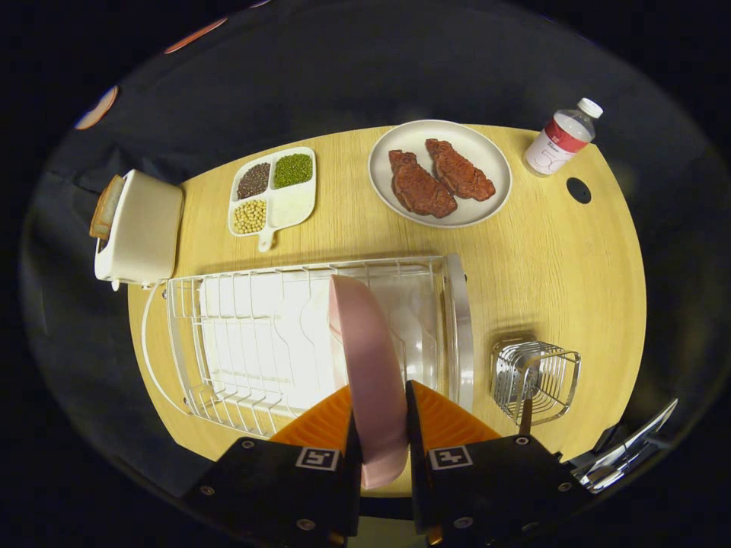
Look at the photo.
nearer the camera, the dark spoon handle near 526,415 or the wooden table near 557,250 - the dark spoon handle
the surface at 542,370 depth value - 24.3 cm
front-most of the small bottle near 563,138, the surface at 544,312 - the small bottle near 563,138
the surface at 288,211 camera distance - 33.6 cm
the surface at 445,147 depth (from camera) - 30.5 cm
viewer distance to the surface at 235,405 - 31.6 cm
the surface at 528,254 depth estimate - 28.3 cm
